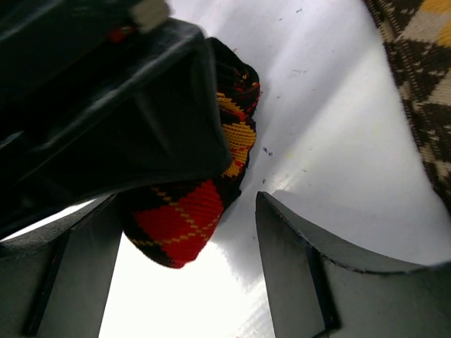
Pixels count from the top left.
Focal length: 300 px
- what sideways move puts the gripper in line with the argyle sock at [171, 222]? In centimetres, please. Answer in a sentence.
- With respect to the gripper tips, the lateral displacement of the argyle sock at [171, 222] is 0.8 cm left.
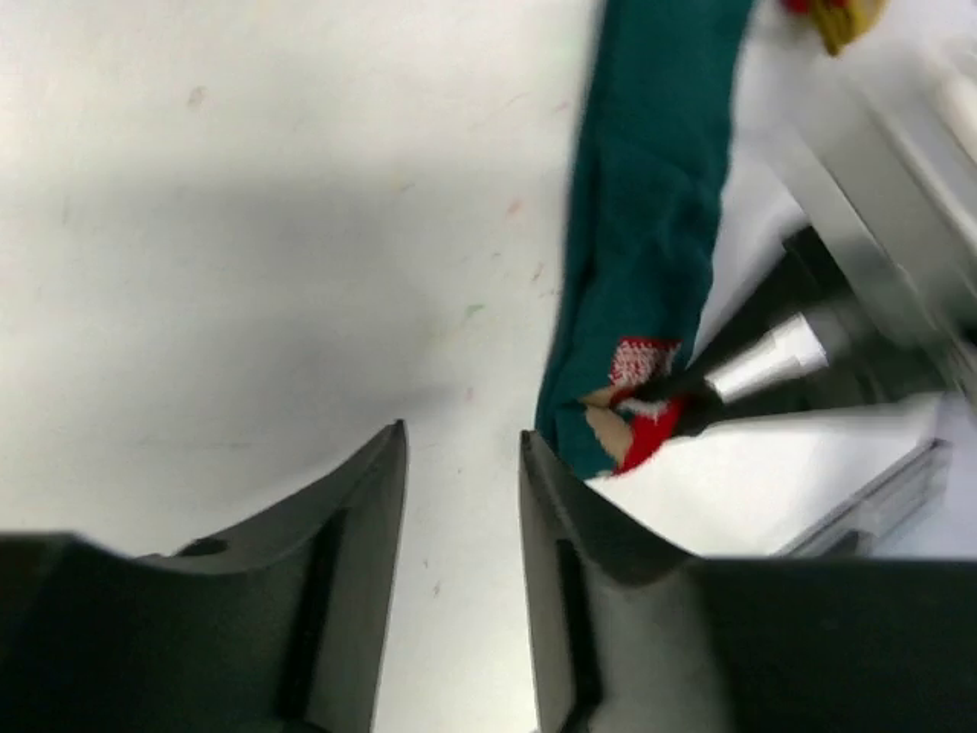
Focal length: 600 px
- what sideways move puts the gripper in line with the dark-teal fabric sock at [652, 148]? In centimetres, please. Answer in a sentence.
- With respect to the gripper tips, the lateral displacement of the dark-teal fabric sock is 6.9 cm right.
